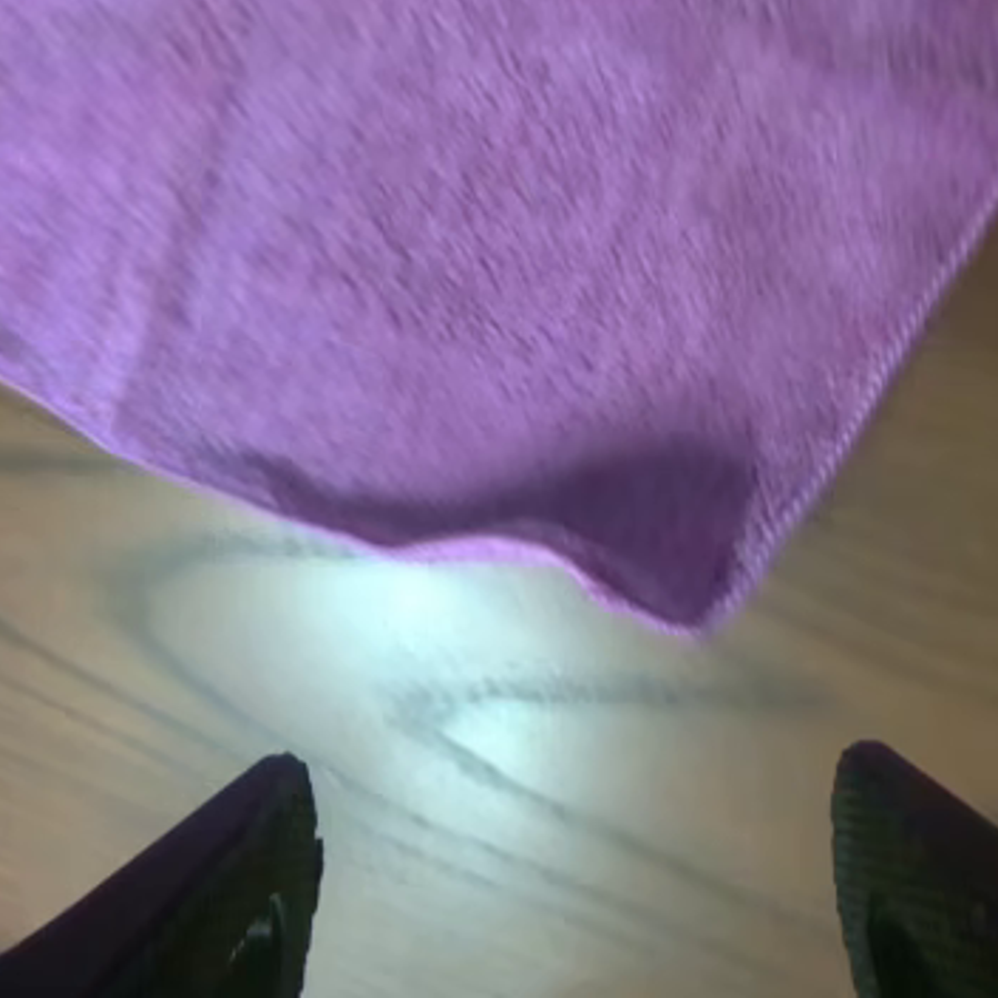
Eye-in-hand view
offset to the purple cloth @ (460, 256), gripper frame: 2.4 cm left; 2.9 cm up; 14.9 cm forward
